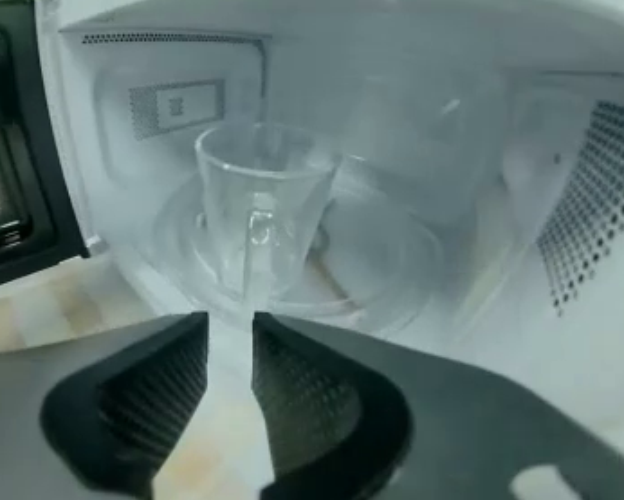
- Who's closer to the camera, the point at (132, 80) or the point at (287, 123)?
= point at (132, 80)
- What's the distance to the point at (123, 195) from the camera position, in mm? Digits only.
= 209
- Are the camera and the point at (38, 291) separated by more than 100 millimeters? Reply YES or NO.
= YES
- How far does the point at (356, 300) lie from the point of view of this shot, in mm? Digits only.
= 216
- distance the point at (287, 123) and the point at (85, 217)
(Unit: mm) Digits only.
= 273
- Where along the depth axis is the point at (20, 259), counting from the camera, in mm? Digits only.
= 160
